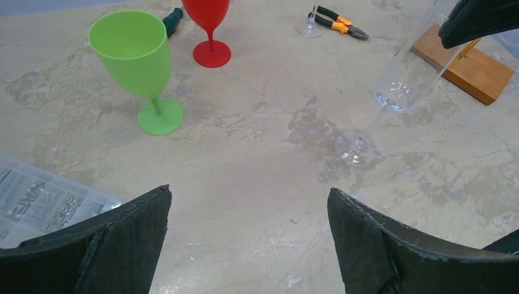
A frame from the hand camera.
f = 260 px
- Is the straight-line separation between the green goblet located at column 126, row 33 and the gripper's fingertips more than 0.5 m?
- no
- In the wrist camera image, does the green goblet located at column 126, row 33 need to be moved right or left to be at the red goblet located at column 210, row 56?
- right
- Would the fingers be to the left of the plastic box located at column 48, row 202 in this picture?
- no
- Is the red goblet located at column 210, row 56 a place that the green goblet located at column 126, row 33 reaches by moving closer to the camera or farther from the camera?
- farther
- Tell me whether the red goblet located at column 210, row 56 has to head closer to the camera or farther from the camera to reach the plastic box located at column 48, row 202.
- closer
- If the red goblet located at column 210, row 56 were slid to the plastic box located at column 48, row 202, which way would it move in the image, down or up?
- down
